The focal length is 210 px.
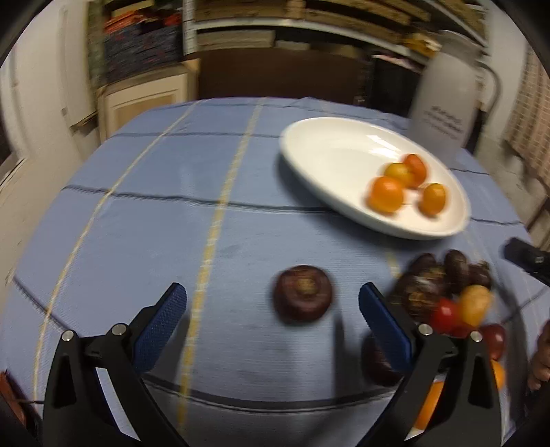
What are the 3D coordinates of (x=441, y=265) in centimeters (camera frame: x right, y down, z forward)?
(14.6, 3.4, 13.7)

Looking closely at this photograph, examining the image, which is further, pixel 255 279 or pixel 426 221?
pixel 426 221

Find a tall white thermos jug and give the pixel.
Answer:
[443,110]

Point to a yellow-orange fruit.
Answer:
(475, 304)

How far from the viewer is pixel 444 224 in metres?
0.181

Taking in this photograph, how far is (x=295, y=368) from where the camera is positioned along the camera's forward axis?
10.9cm

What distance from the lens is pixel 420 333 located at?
0.198 ft

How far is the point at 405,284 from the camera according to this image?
0.390ft

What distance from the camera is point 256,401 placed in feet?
0.306

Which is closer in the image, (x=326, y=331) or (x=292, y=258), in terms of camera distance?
(x=326, y=331)

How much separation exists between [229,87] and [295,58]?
14.07 inches

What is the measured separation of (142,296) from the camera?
0.432 feet

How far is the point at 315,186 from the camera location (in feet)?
0.566

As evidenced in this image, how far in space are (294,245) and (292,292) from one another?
0.177 feet

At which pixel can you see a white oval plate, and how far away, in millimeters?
(329, 151), 273 millimeters

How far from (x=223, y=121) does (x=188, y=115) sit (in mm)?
97

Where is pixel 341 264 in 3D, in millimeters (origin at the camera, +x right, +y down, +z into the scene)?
(56, 30, 161)

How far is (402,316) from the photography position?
0.073 metres

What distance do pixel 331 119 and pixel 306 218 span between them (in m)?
0.205

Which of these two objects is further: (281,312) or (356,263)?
(356,263)
